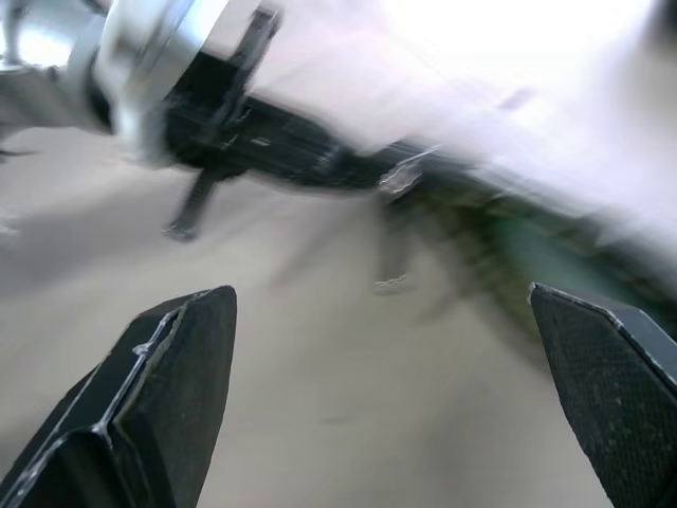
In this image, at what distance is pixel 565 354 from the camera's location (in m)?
0.09

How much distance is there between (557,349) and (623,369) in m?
0.02

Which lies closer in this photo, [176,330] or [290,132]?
[176,330]

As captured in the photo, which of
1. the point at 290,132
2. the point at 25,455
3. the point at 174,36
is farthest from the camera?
the point at 290,132

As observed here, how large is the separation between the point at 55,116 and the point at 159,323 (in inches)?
7.87

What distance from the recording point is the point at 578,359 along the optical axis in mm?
82

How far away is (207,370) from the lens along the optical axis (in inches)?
3.21

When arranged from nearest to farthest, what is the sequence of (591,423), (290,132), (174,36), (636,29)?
(591,423)
(174,36)
(290,132)
(636,29)

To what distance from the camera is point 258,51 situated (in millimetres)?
193

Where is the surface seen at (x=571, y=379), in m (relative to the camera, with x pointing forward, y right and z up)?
(0.085, 0.049, -0.026)

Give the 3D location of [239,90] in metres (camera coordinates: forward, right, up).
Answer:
(0.193, -0.044, 0.077)

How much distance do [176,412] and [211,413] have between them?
16 millimetres

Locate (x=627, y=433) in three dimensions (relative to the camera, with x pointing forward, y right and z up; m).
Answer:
(0.068, 0.049, -0.029)

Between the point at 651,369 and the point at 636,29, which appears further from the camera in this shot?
the point at 636,29

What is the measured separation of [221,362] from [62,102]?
18.2 centimetres

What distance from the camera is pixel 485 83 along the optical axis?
12.20 inches

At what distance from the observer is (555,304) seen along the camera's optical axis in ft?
0.30

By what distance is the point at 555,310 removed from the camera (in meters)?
0.09

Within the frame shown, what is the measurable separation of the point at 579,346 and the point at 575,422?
0.053ft

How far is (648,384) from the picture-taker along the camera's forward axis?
0.06 meters

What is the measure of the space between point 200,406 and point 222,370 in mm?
15

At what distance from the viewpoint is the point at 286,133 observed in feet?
0.68

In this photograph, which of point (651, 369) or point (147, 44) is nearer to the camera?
point (651, 369)
